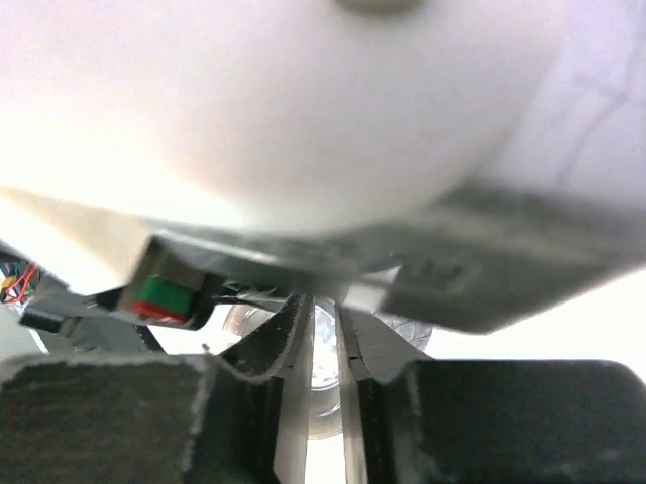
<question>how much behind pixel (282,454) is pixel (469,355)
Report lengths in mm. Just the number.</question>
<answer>196</answer>
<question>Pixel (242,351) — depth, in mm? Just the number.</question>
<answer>83</answer>
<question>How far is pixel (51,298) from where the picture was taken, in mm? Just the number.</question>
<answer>116</answer>
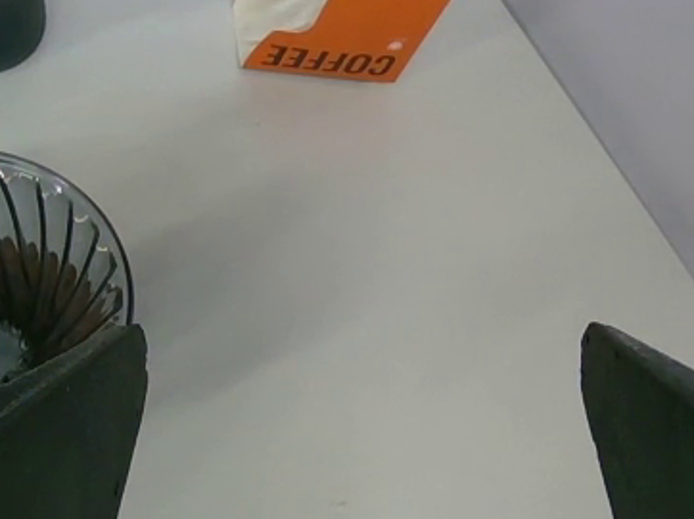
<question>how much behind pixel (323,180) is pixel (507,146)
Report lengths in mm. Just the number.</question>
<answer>85</answer>
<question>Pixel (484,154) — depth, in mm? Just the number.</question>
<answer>598</answer>
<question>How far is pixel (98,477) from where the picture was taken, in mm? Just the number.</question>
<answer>125</answer>
